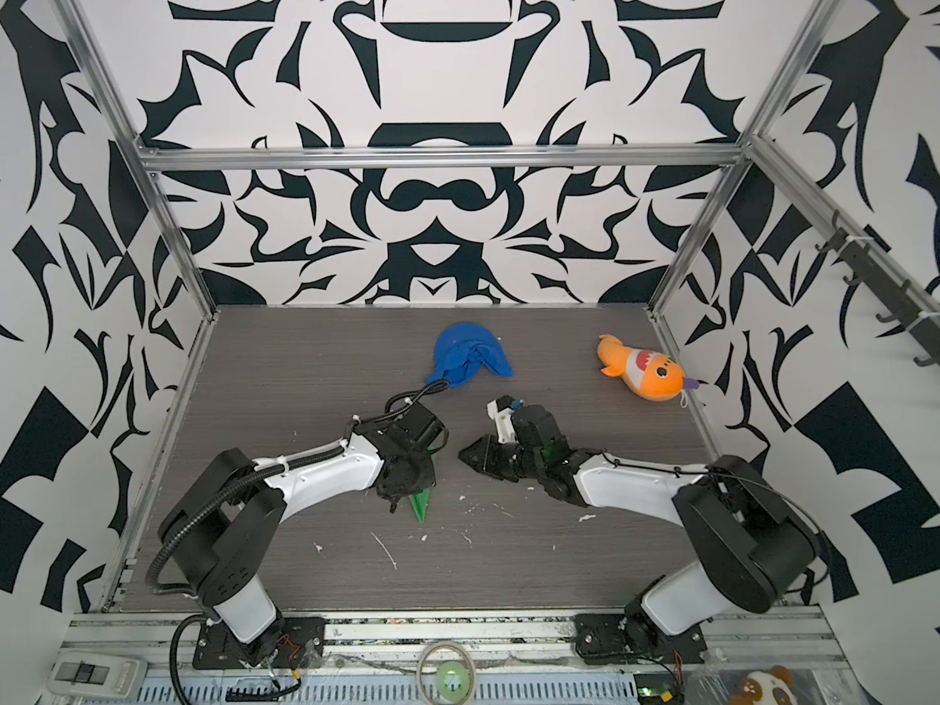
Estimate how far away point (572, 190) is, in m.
1.038
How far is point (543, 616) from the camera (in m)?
0.790
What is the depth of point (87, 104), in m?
0.840
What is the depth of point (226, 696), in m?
0.713
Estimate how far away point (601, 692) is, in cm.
71.6
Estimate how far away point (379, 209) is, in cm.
107.4
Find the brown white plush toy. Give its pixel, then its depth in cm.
(768, 701), 67.9 cm
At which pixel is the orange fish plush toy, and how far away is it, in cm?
(654, 375), 99.8 cm
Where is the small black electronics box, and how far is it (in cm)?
(661, 697), 71.8 cm
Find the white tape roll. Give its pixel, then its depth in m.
(419, 685), 0.703 m
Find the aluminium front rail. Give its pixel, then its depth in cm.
(97, 644), 76.4 cm
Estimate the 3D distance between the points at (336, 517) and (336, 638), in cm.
19.6
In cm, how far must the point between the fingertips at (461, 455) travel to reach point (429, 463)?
11.7
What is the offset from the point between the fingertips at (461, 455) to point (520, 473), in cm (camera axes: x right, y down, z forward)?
8.4, 0.2, -12.6
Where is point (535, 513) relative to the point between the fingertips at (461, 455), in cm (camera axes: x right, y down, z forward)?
13.7, 10.5, -1.9
